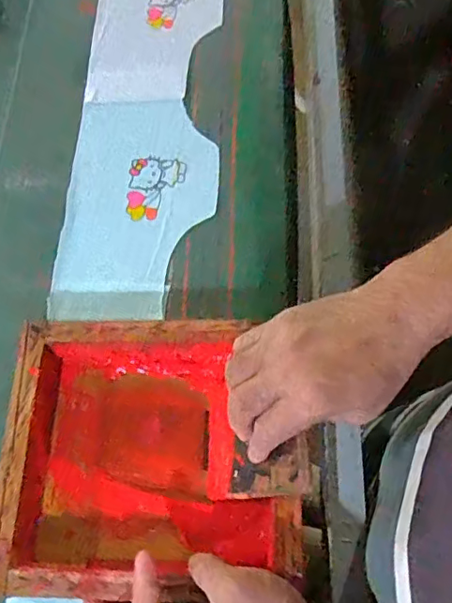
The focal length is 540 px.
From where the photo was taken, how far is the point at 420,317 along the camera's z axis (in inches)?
14.51

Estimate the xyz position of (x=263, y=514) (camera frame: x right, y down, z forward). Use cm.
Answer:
(3.0, 17.5, 43.1)

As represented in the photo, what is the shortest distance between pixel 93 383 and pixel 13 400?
0.246 feet

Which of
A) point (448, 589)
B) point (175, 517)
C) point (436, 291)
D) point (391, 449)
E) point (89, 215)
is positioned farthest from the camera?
point (89, 215)

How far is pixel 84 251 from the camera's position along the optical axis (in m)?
0.57

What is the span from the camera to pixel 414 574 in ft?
1.09

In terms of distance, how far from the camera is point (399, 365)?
1.213 feet

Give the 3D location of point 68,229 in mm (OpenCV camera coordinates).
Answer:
(-171, -78, 579)

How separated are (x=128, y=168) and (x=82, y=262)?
125 millimetres

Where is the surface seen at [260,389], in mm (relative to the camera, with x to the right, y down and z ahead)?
(24, 64, 388)

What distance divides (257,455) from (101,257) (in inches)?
11.03

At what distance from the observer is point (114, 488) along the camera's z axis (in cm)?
47.2

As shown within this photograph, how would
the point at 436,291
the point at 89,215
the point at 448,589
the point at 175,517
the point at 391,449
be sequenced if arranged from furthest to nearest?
the point at 89,215
the point at 175,517
the point at 391,449
the point at 436,291
the point at 448,589

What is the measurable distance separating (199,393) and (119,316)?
4.83 inches

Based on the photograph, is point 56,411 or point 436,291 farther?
point 56,411

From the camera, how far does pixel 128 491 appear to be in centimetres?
47.2

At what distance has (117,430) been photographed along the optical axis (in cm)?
49.3

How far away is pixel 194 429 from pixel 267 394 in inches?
5.27

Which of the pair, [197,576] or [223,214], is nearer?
[197,576]

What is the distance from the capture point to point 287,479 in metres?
0.40

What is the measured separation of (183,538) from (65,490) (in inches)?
4.53

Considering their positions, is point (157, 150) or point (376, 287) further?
point (157, 150)

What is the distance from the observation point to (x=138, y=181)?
609 millimetres
